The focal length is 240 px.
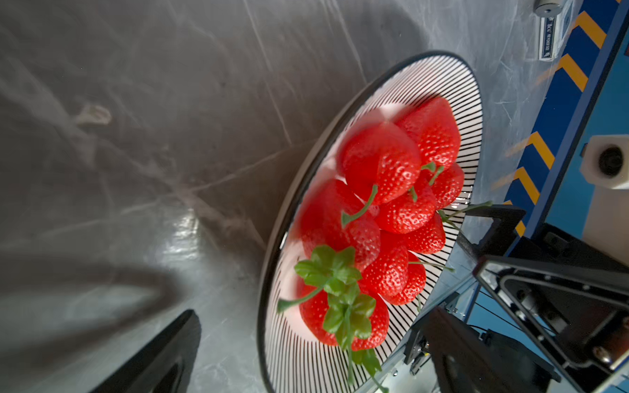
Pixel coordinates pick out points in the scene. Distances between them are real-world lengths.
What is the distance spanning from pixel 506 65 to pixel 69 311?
411 mm

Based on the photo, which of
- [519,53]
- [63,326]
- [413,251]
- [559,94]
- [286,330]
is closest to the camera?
[63,326]

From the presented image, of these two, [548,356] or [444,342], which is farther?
[548,356]

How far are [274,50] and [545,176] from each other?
2.386 feet

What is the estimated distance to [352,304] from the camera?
0.115 meters

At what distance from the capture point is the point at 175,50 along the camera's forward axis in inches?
2.88

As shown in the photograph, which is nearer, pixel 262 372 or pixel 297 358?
pixel 262 372

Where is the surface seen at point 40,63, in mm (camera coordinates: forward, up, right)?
(57, 31, -68)

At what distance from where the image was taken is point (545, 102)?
0.552 m

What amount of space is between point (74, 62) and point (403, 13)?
0.480ft

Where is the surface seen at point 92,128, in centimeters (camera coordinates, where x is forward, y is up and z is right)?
(6.7, 1.8, -6.4)

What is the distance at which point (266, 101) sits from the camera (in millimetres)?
97

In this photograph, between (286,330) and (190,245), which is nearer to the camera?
(190,245)

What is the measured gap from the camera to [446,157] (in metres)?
0.129

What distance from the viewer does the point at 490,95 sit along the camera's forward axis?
271 millimetres

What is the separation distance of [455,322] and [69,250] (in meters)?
0.128

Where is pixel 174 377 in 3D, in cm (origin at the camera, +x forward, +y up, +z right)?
(8.2, -5.7, -4.8)

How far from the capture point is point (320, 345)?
0.498ft

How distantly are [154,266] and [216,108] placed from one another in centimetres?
6.1

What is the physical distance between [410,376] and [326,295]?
0.465 meters

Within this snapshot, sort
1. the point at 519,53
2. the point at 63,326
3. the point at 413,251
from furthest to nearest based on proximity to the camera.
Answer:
the point at 519,53
the point at 413,251
the point at 63,326

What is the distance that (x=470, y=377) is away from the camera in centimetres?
7.7

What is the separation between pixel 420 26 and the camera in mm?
144
